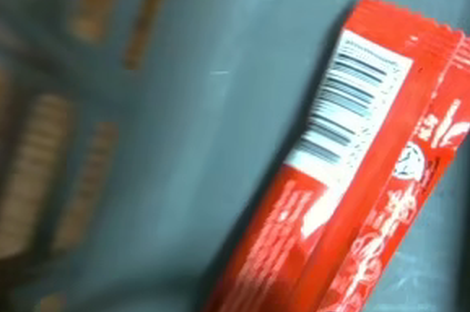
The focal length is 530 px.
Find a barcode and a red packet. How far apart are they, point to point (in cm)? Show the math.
Barcode: pixel (368, 70), depth ≈ 11.1 cm
Red packet: pixel (415, 73), depth ≈ 10.9 cm
Offset in the image plane ≈ 0.9 cm
Depth offset = 11.1 − 10.9 = 0.2 cm
Distance = √(offset in the image plane² + depth offset²) = √(0.9² + 0.2²) = 0.9 cm
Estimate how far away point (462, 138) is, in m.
0.107
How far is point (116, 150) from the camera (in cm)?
10.5
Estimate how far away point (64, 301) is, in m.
0.106
